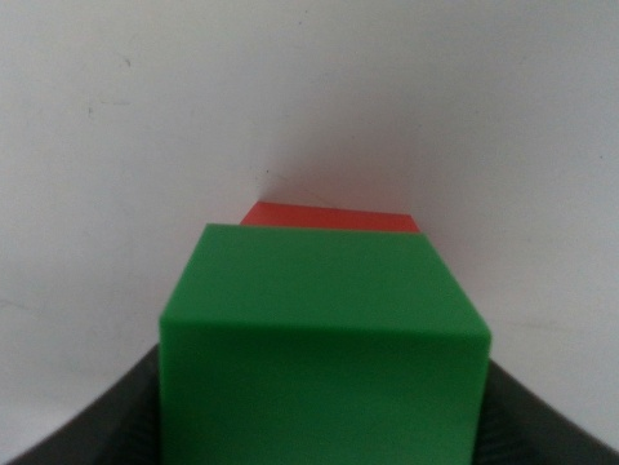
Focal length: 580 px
Input: Let me know the depth of the point at x=1, y=29. I need it in m. Roughly is fine. Just the number.
Output: 0.17
Input: i need the depth for the green block at x=324, y=349
I need it in m. Roughly is fine. Just the number.
Output: 0.09
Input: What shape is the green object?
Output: It is boxy, with flat faces and straight edges.
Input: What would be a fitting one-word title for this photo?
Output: Blocks
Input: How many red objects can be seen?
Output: Just one
